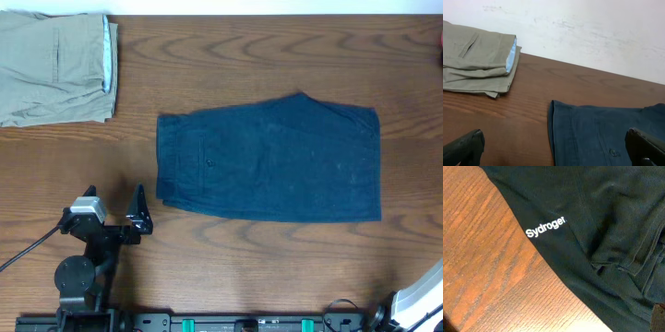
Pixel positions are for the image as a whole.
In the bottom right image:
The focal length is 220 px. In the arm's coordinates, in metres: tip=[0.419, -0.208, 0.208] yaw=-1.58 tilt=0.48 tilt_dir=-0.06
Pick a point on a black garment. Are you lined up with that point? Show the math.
Black garment: at (617, 223)
Spot straight below the gripper: (536, 274)
Gap right in the image ≈ 0.105 m
Gap up in the image ≈ 0.071 m
Image right, in the arm's axes = (cos(yaw), sin(yaw)) = (cos(-1.58), sin(-1.58)) = (-0.009, -1.000)
Image up, in the arm's axes = (-sin(yaw), cos(yaw)) = (1.000, -0.009)
Move = gap right × image right + gap up × image up = 0.105 × (-0.009, -1.000) + 0.071 × (1.000, -0.009) = (0.070, -0.106) m
Goal = tip + move = (0.419, -0.208) + (0.070, -0.106) = (0.489, -0.314) m
Length of the move = √(0.070² + (-0.106)²) = 0.127 m
Lined up (within 0.02 m)? 0.127 ≥ 0.02, so no
